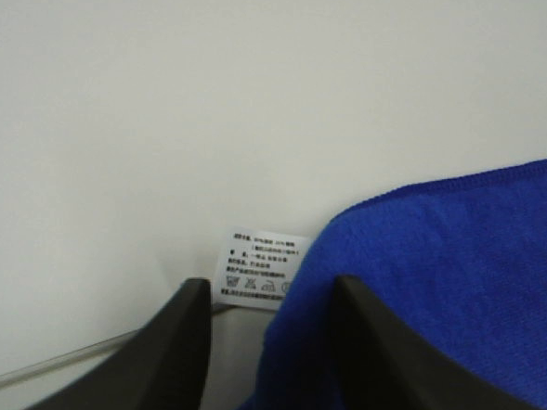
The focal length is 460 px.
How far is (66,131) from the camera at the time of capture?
0.637 ft

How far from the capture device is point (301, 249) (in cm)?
16.6

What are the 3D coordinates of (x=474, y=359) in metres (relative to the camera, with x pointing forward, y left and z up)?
(0.150, -0.064, -0.049)

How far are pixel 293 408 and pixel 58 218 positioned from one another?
110 millimetres

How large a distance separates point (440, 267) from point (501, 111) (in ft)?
0.335

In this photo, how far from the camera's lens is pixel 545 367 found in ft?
0.495

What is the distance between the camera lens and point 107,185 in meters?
0.181

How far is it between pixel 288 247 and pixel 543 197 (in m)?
0.110

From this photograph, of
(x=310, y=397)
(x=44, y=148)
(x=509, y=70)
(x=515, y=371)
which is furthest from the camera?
(x=509, y=70)

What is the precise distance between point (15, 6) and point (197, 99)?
10.8cm

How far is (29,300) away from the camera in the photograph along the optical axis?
0.500ft

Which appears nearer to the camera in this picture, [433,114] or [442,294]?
[442,294]

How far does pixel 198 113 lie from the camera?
0.681 ft

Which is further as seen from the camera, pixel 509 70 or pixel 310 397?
pixel 509 70

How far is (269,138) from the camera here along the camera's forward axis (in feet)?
0.666

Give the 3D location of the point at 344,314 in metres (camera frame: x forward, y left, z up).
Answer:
(0.108, -0.016, -0.026)

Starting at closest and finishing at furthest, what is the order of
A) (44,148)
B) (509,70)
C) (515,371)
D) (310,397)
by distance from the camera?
(310,397) → (515,371) → (44,148) → (509,70)

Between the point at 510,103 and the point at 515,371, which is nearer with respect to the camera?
the point at 515,371

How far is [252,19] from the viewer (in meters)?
0.249

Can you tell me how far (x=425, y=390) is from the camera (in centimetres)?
7.0

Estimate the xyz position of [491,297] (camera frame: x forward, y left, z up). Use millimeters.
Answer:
(163, -76, -32)

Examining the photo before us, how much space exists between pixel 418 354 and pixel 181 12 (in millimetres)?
218

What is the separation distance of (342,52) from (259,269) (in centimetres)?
13.7
